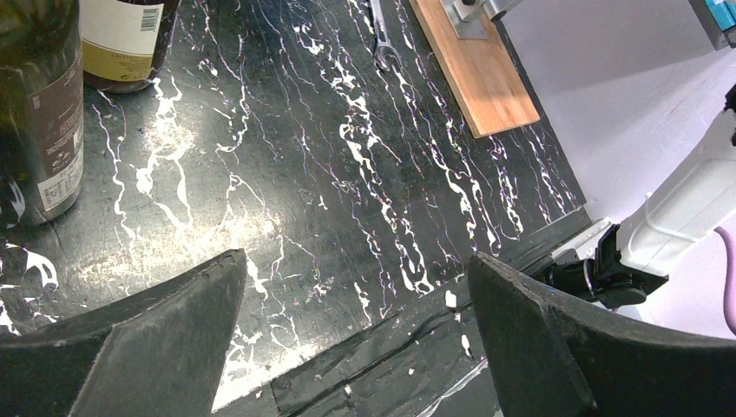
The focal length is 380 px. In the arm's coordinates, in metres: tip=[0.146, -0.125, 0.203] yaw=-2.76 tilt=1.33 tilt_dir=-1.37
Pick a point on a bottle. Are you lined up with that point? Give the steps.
Bottle: at (42, 125)
Where the gripper would land if it went straight down: (216, 312)
Error right in the picture ≈ -0.115 m
Error up in the picture ≈ 0.052 m
Picture right, in the arm's axes = (cos(yaw), sin(yaw)) = (cos(-2.76), sin(-2.76)) = (-0.928, -0.372)
Picture up, in the arm's axes = (-sin(yaw), cos(yaw)) = (0.372, -0.928)
Move = error right · picture right + error up · picture up = -0.115 · (-0.928, -0.372) + 0.052 · (0.372, -0.928) = (0.126, -0.005) m
New position = tip + move = (0.146, -0.125) + (0.126, -0.005) = (0.272, -0.130) m
Distance to move = √(0.126² + (-0.005)²) = 0.126 m
Lined up (within 0.02 m)? 0.126 ≥ 0.02, so no
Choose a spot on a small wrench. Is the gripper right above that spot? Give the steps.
Small wrench: at (384, 52)
Where the gripper would land if it went straight down: (216, 312)
Error right in the picture ≈ 0.170 m
Error up in the picture ≈ 0.357 m
Picture right, in the arm's axes = (cos(yaw), sin(yaw)) = (cos(-2.76), sin(-2.76)) = (-0.928, -0.372)
Picture up, in the arm's axes = (-sin(yaw), cos(yaw)) = (0.372, -0.928)
Move = error right · picture right + error up · picture up = 0.170 · (-0.928, -0.372) + 0.357 · (0.372, -0.928) = (-0.025, -0.395) m
New position = tip + move = (0.146, -0.125) + (-0.025, -0.395) = (0.121, -0.520) m
Distance to move = √((-0.025)² + (-0.395)²) = 0.396 m
Lined up (within 0.02 m)? 0.396 ≥ 0.02, so no
